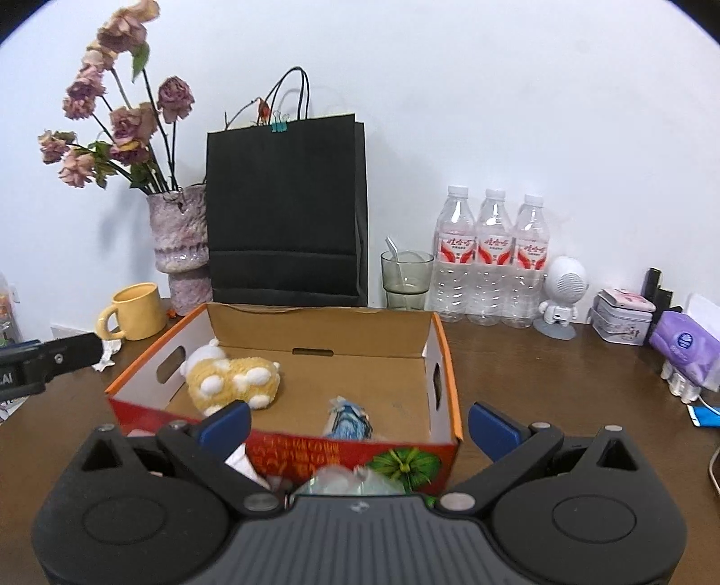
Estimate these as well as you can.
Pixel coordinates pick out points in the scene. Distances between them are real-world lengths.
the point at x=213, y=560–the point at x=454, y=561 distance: 37 mm
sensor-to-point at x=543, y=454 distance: 70 mm
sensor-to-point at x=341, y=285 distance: 497 mm
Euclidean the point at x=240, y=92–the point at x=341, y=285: 424 mm
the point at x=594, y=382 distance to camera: 395 mm
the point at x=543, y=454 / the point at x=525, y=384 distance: 377 mm
